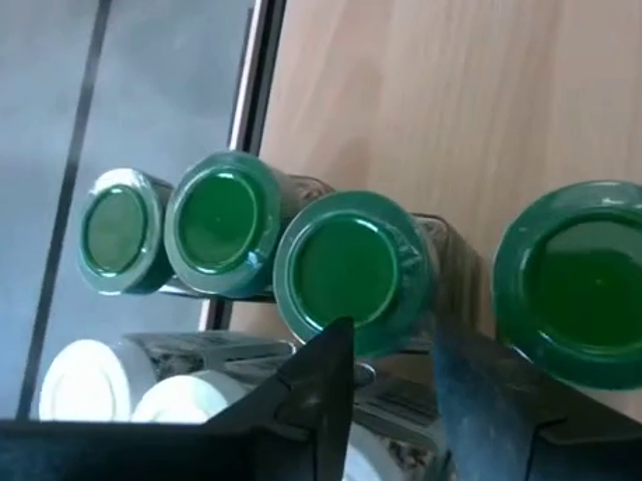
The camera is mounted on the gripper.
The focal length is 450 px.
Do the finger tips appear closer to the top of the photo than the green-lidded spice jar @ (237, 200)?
no
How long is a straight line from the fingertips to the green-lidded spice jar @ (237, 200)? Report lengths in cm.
6.0
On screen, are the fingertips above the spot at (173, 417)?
yes
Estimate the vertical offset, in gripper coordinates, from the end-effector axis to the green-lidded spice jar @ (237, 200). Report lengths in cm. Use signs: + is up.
2.5
